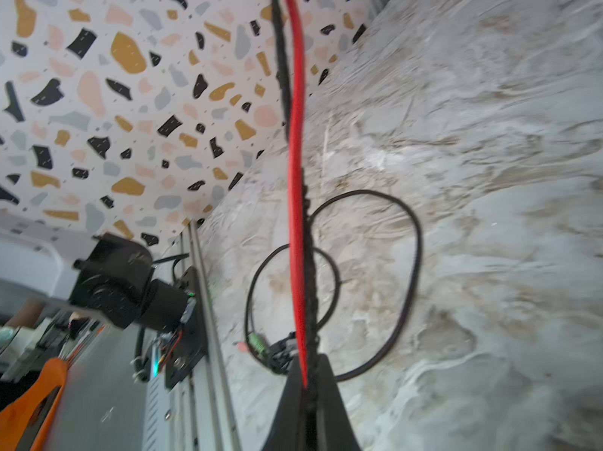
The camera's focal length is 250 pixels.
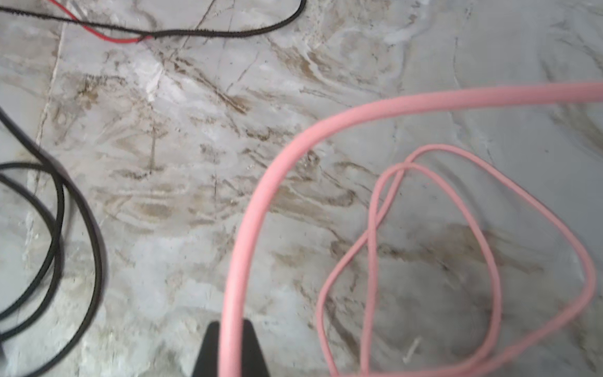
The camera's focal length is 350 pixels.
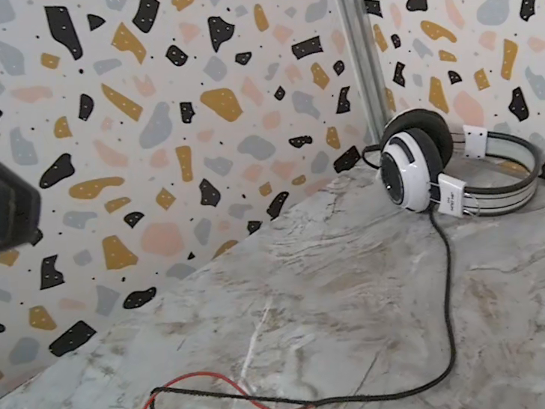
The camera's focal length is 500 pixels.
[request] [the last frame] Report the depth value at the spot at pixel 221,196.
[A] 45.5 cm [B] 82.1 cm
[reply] B
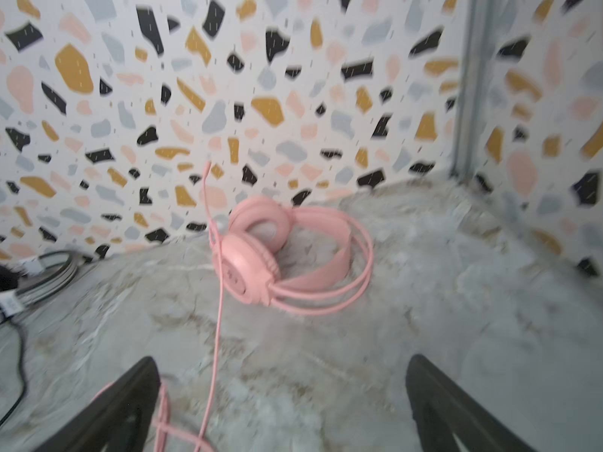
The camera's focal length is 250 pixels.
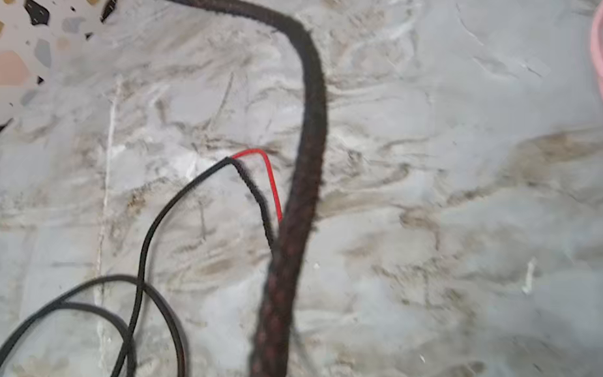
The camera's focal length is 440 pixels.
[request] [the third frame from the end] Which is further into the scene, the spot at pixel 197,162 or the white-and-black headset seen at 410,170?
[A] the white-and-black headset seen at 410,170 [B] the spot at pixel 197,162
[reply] B
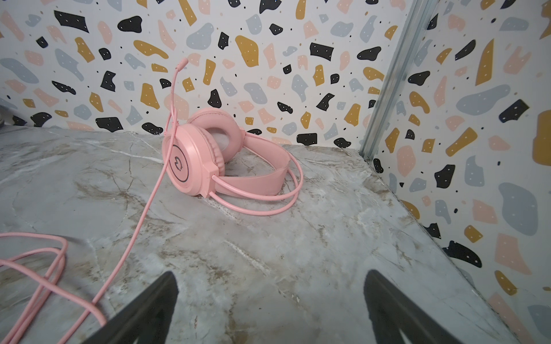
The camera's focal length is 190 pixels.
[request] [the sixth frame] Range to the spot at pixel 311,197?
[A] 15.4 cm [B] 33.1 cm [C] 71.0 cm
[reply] B
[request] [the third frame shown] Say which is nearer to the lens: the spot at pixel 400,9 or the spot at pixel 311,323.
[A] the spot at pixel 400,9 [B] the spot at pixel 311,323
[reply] B
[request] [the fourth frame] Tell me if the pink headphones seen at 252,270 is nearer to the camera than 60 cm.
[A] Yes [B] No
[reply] A
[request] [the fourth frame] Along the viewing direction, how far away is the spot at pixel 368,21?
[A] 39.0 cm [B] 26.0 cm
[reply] A
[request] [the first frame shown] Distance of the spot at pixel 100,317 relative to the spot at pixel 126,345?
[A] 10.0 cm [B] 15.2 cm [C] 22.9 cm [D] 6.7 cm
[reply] C
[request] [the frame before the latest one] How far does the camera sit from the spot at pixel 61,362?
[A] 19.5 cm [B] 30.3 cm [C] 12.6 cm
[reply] B
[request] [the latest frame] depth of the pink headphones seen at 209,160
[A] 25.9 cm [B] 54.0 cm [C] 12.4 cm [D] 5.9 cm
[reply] A
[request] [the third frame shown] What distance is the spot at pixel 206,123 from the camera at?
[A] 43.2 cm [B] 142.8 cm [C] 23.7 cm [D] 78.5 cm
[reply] D
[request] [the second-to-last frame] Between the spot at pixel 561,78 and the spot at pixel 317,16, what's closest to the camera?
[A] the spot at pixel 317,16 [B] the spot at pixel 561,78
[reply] B
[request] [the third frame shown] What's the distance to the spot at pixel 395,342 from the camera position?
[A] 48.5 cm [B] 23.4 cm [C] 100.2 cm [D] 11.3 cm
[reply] A
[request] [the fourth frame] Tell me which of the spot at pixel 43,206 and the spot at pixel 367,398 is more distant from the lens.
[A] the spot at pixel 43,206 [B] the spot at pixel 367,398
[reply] A
